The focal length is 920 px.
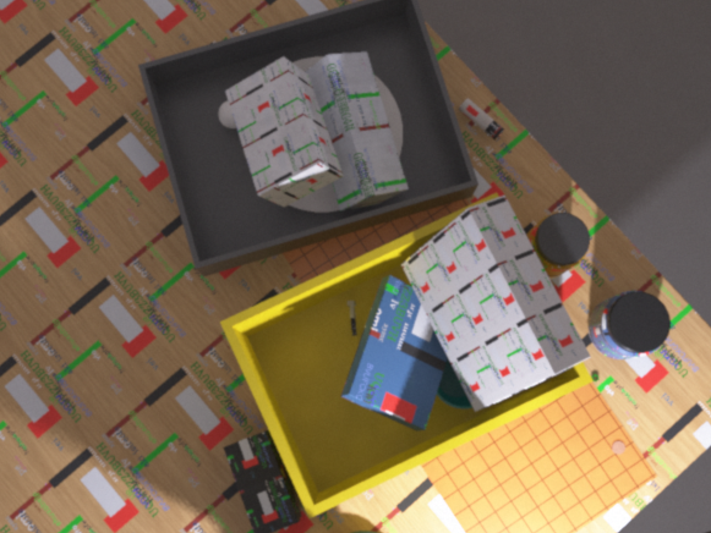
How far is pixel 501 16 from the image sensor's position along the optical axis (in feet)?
7.720

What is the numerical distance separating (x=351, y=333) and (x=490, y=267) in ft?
1.040

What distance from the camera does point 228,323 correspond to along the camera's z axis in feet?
3.717

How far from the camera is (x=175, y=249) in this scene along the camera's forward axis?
1.320m

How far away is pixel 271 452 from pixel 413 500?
0.704ft

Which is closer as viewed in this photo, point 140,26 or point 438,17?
point 140,26

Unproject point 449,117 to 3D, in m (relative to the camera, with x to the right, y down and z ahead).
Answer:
(0.130, -0.206, 1.282)

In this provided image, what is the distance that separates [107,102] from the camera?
135.3 centimetres

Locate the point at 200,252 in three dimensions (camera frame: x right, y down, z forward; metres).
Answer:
(-0.216, -0.020, 1.284)

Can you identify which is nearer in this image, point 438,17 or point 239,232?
point 239,232

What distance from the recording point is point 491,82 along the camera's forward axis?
2.326 meters

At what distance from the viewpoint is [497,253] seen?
40.68 inches

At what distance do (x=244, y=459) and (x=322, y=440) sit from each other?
4.89 inches

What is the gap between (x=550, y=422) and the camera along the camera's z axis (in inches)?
50.58

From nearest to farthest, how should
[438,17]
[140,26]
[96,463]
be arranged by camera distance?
1. [96,463]
2. [140,26]
3. [438,17]

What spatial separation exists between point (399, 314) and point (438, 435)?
0.662 ft

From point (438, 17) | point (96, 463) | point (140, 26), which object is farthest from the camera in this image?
point (438, 17)

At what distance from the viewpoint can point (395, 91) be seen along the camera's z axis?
1355mm

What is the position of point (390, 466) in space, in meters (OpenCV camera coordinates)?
(0.044, 0.246, 1.134)

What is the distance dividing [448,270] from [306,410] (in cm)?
31.8

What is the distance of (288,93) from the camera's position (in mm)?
1207

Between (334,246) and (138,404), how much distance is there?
35.3 centimetres
